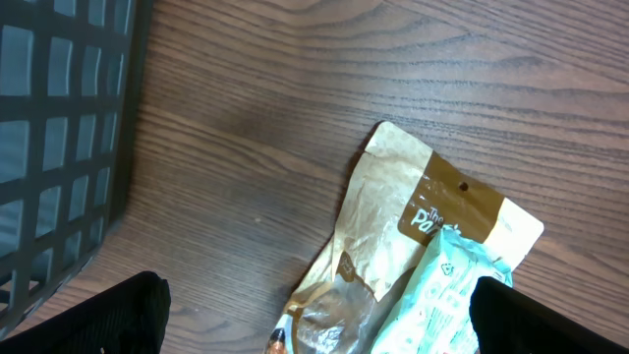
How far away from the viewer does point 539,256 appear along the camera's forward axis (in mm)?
255

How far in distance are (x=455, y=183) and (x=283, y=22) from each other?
17.1cm

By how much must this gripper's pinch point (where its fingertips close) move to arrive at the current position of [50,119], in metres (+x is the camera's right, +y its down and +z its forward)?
(-0.120, -0.060, 0.049)

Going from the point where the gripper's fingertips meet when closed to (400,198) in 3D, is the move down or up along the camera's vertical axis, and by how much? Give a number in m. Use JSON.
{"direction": "up", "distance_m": 0.020}

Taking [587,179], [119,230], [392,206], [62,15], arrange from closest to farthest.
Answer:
1. [62,15]
2. [392,206]
3. [587,179]
4. [119,230]

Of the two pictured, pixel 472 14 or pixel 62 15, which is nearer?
pixel 62 15

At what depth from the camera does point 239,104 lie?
0.241 m

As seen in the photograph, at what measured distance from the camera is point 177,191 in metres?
0.259

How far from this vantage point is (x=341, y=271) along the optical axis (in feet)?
0.789

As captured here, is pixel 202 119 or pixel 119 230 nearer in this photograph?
pixel 202 119

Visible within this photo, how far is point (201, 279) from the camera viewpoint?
0.276m

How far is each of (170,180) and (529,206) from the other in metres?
0.285

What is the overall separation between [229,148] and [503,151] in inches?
8.24

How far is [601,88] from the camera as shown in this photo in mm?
227

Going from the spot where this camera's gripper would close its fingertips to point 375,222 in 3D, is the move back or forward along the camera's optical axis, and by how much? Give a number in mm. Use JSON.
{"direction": "forward", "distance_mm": 126}

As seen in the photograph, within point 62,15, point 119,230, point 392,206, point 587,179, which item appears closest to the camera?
point 62,15

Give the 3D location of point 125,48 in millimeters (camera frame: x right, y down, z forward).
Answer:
(-116, -79, 194)

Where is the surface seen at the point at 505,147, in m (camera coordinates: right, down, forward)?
(0.143, -0.023, 0.238)

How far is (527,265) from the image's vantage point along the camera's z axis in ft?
0.844

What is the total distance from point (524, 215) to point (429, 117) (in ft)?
0.353

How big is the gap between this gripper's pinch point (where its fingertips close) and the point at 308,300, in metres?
0.166

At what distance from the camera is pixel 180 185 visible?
25.8 centimetres

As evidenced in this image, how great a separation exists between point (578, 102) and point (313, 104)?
193 millimetres

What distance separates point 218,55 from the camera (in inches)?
9.23

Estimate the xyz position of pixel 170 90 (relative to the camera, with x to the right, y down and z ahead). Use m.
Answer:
(-0.110, -0.066, 0.242)

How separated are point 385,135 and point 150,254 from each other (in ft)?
0.722

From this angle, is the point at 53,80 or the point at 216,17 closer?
the point at 53,80
